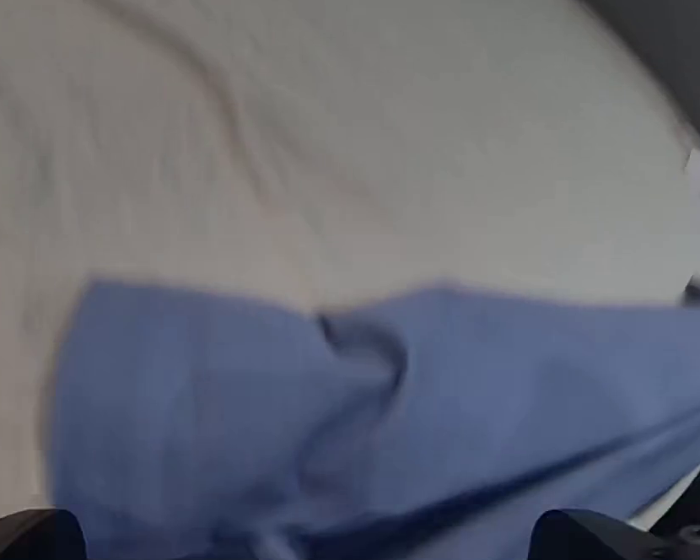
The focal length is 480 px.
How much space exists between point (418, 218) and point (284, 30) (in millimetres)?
147

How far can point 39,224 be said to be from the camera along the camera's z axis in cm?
13.6

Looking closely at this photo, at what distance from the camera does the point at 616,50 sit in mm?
1061

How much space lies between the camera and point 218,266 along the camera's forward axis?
0.543 feet

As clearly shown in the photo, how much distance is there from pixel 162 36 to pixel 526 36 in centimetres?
54.1

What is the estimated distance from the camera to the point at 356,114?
0.260 metres

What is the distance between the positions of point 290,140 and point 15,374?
0.156 m

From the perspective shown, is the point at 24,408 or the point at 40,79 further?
the point at 40,79

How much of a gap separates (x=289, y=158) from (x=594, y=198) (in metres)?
0.308

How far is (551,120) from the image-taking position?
438 millimetres

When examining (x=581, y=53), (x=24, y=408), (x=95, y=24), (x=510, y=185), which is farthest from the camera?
(x=581, y=53)

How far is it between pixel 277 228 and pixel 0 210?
10.4 cm

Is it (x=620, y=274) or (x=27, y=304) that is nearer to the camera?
(x=27, y=304)

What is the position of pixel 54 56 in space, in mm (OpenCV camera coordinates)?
(-129, -102, 172)

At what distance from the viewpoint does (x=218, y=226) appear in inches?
6.85

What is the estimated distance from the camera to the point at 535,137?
0.386 metres

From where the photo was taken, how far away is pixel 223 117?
20.5 cm

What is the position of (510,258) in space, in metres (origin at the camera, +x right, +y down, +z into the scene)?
(0.093, -0.012, 0.268)

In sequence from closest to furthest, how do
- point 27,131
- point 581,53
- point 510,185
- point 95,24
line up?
point 27,131
point 95,24
point 510,185
point 581,53

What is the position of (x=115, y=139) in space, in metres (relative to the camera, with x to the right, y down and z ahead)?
(-0.091, -0.056, 0.168)

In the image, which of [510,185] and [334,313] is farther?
[510,185]

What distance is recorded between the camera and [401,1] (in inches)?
15.88
